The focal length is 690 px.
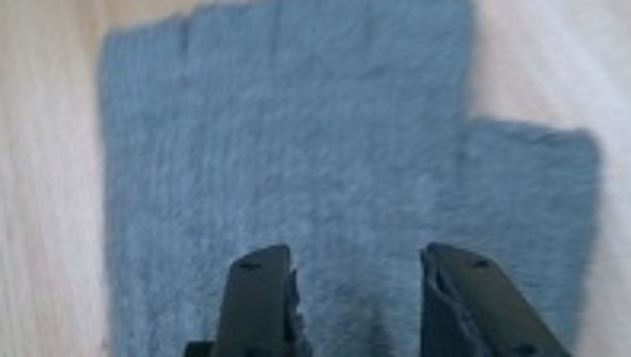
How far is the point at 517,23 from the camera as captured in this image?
0.177 m

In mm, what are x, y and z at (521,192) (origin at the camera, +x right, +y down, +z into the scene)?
(43, 3, 148)

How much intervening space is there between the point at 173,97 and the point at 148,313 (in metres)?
0.053

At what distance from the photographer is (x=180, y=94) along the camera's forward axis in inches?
6.42

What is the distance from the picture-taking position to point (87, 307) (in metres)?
0.160

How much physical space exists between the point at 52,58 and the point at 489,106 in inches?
4.54

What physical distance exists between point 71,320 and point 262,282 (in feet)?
0.288

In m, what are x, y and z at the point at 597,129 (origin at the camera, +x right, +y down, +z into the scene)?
(0.065, -0.011, 0.164)

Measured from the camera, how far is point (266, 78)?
0.165 meters

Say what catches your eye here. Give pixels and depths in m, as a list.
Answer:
- glove (294, 160): 0.148 m

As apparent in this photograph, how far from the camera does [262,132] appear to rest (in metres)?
0.154

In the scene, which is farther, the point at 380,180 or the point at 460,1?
the point at 460,1

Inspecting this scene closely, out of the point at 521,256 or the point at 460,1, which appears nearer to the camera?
the point at 521,256

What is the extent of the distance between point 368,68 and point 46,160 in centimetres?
8.5

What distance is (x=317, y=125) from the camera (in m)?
0.154

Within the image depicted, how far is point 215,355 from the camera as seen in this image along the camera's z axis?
0.240 ft

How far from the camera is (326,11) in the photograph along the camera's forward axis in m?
0.175
